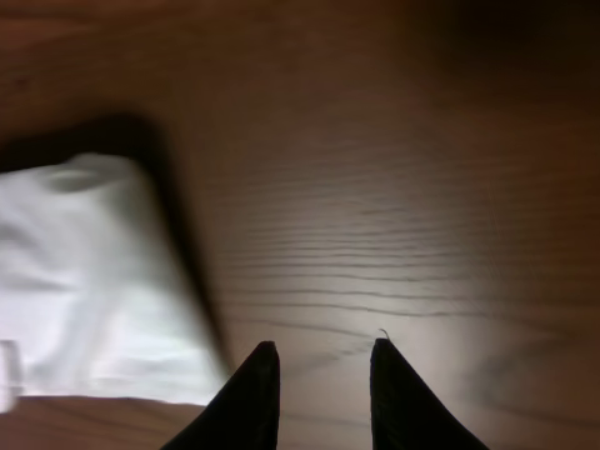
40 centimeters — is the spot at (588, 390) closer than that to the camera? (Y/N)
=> Y
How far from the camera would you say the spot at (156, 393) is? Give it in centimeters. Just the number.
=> 25.7
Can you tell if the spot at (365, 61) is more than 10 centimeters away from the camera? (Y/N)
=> Y
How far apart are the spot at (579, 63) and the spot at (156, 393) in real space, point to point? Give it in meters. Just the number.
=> 0.280
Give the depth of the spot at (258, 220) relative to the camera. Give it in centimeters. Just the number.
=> 21.4
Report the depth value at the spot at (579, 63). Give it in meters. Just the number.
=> 0.151
